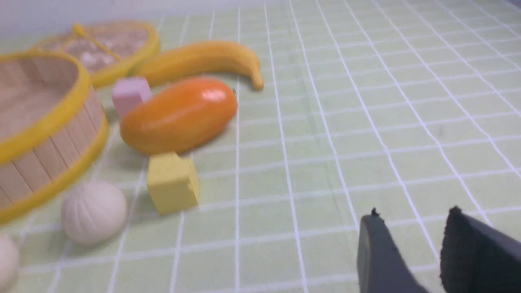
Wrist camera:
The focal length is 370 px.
Can you tell me whether the glossy orange mango or the yellow foam cube at pixel (172, 180) is smaller in real life?
Answer:
yellow foam cube
Which way must the glossy orange mango move to reach the basket at pixel (53, 119), left or right?
Answer:
left
Assuming the camera doesn't move, which way should the yellow foam cube at pixel (172, 180) be pushed sideways so it sits in the horizontal centre of the image?
Answer:
right
In the photo, compared with the glossy orange mango, is the yellow foam cube at pixel (172, 180) down or up?
Answer:
down
Judging by the image, which way, down or up, should the basket at pixel (53, 119) go to reach the yellow foam cube at pixel (172, 180)?
Answer:
down
